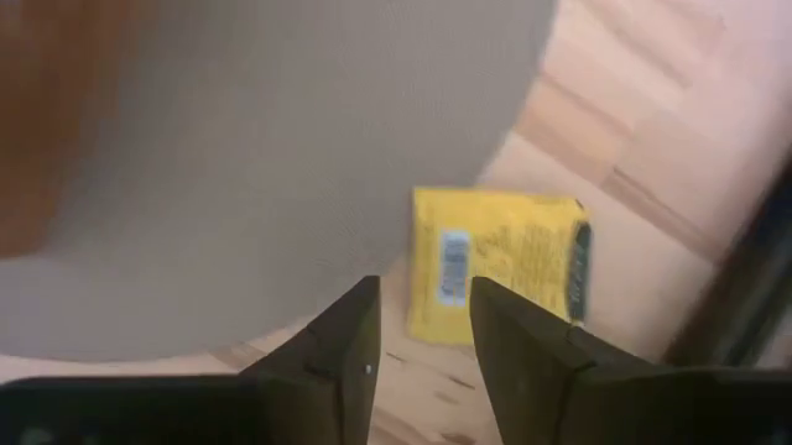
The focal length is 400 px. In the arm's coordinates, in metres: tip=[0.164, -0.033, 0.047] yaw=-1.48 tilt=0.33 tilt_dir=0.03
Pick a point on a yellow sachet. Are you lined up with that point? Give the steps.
Yellow sachet: at (504, 236)
Spot straight below the gripper: (414, 264)
Gap right in the picture ≈ 0.038 m
Gap up in the picture ≈ 0.012 m
Picture right, in the arm's axes = (cos(yaw), sin(yaw)) = (cos(-1.48), sin(-1.48)) = (0.091, -0.996)
Picture up, in the arm's axes = (-sin(yaw), cos(yaw)) = (0.996, 0.091)
Move = gap right * picture right + gap up * picture up = 0.038 * (0.091, -0.996) + 0.012 * (0.996, 0.091) = (0.015, -0.037) m
New position = tip + move = (0.164, -0.033) + (0.015, -0.037) = (0.179, -0.070) m
Distance to move = sqrt(0.015^2 + (-0.037)^2) = 0.040 m
Lined up (within 0.02 m)? 0.040 >= 0.02, so no
